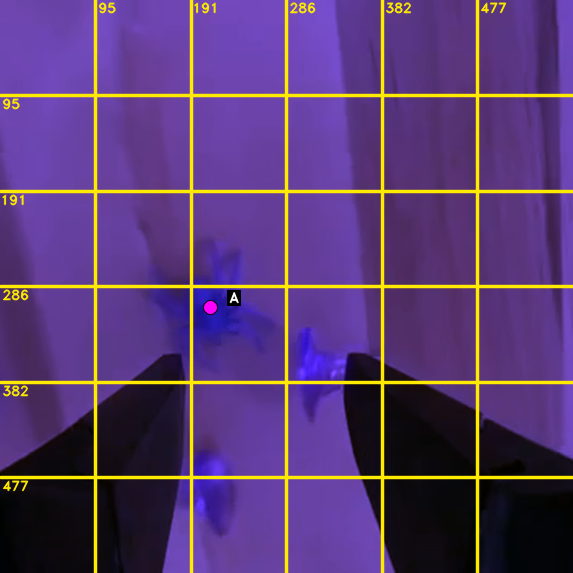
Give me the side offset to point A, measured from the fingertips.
Left by 1.4cm.
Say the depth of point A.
13.3cm.
